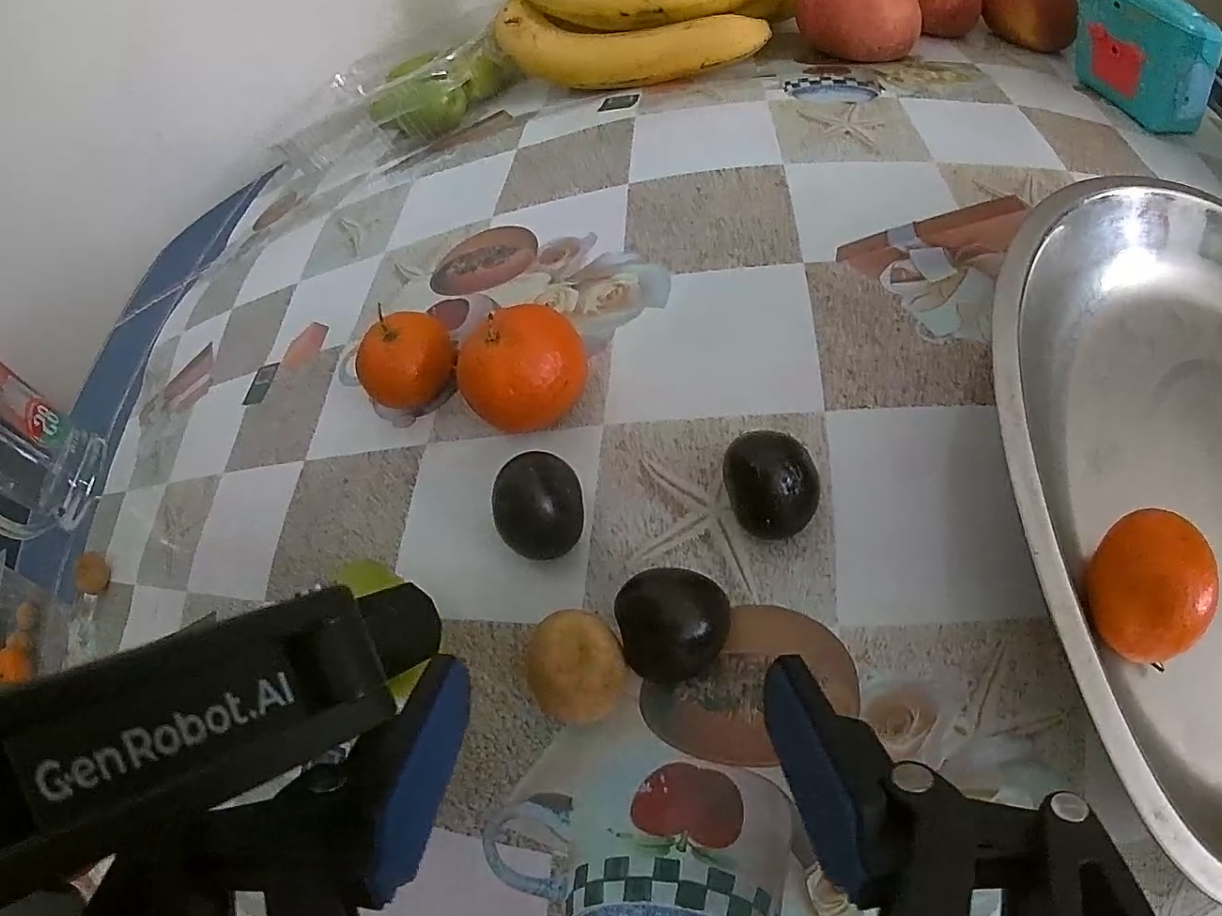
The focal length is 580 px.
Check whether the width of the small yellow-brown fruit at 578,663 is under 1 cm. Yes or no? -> no
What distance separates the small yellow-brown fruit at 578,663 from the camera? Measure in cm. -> 12.7 cm
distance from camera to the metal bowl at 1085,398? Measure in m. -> 0.126 m
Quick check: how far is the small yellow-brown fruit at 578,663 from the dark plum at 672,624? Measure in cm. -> 2.3 cm
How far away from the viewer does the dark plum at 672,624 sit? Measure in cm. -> 12.8 cm
